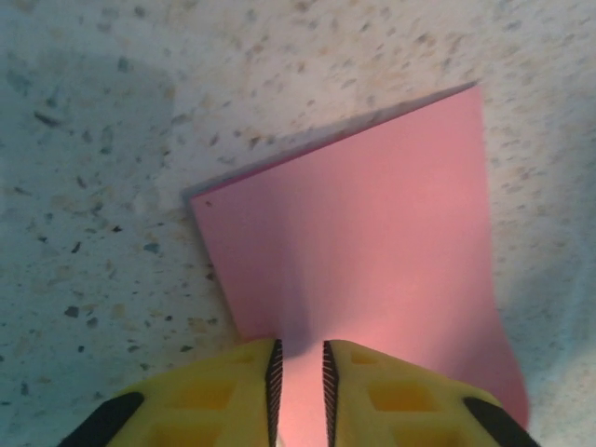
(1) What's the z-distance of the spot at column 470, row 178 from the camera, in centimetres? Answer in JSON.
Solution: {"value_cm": 12.1}
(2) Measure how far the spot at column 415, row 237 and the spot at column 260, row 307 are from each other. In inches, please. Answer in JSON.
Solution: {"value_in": 2.1}
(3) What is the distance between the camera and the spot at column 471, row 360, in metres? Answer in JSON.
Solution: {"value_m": 0.148}
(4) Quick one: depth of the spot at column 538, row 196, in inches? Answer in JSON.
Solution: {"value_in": 5.6}
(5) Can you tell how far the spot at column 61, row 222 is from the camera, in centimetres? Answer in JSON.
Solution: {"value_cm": 6.9}
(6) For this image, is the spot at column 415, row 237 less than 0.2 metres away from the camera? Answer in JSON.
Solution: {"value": true}
